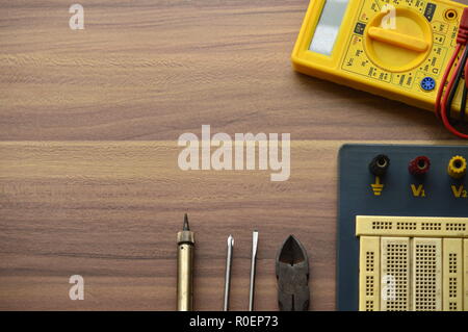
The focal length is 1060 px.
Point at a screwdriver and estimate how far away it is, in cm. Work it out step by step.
Position in the image: (228, 272)
Edge pixels: (226, 310), (231, 235)
Size in the image = sqrt((231 - 226)**2 + (310 - 235)**2) = 75 px
True size ~ 4.2 cm
Distance from the camera = focal length * true size / size in the image = 1060 * 4.2 / 75 = 59.4 cm
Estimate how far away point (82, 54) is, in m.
0.623
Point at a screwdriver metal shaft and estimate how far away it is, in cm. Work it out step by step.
Position in the image: (253, 270)
Edge pixels: (251, 310), (255, 230)
Size in the image = sqrt((255 - 251)**2 + (310 - 230)**2) = 80 px
True size ~ 4.5 cm
Distance from the camera = focal length * true size / size in the image = 1060 * 4.5 / 80 = 59.6 cm
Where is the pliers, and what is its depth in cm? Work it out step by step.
Position in the image: (292, 276)
Edge pixels: (291, 235), (293, 310)
Size in the image = sqrt((293 - 291)**2 + (310 - 235)**2) = 75 px
True size ~ 4.1 cm
Distance from the camera = focal length * true size / size in the image = 1060 * 4.1 / 75 = 57.9 cm
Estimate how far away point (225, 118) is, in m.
0.613
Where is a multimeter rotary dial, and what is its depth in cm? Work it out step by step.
Position in the image: (397, 40)
Edge pixels: (365, 46), (431, 32)
Size in the image = sqrt((431 - 365)**2 + (46 - 32)**2) = 67 px
True size ~ 3.8 cm
Distance from the camera = focal length * true size / size in the image = 1060 * 3.8 / 67 = 60.1 cm
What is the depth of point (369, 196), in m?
0.595
